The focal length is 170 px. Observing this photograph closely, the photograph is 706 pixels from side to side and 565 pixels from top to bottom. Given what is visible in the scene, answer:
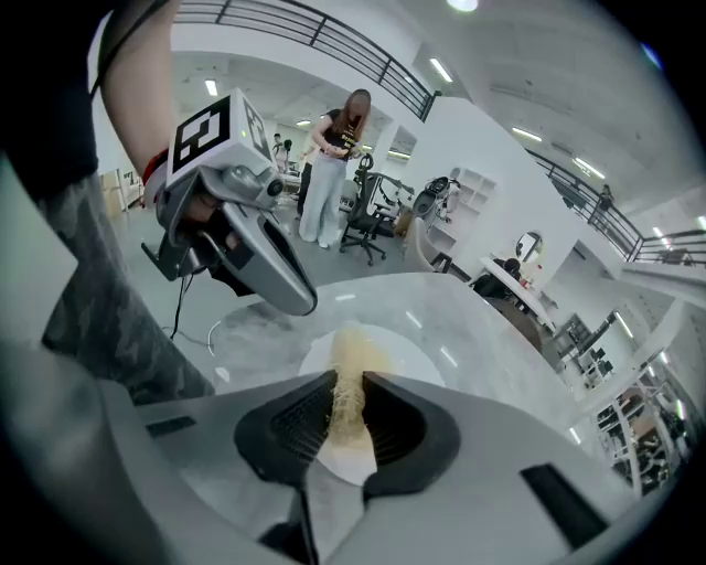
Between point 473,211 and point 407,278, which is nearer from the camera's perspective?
point 407,278

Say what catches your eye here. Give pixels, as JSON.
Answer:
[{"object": "white plate", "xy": [410, 356]}]

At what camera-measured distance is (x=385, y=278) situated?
0.319m

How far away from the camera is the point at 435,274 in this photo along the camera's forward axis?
17.44 inches

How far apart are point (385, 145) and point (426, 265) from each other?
11.624 ft

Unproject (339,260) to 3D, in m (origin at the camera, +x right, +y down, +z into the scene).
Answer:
(-0.151, -0.282, 1.846)

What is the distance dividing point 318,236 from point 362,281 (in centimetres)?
183.0

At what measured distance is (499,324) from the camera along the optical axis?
35.6 cm

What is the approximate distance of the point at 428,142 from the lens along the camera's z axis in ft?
9.364

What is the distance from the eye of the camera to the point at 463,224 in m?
2.613

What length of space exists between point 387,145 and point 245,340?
4.145m

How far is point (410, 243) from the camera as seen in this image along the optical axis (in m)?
0.942

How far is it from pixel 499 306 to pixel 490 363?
2.957 ft

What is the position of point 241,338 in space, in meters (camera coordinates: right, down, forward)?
(-0.107, 0.050, 0.139)

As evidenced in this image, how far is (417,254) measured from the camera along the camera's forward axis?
86.1 centimetres

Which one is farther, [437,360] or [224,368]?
[437,360]

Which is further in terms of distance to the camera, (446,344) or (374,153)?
(374,153)

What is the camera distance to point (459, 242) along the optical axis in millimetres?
2715
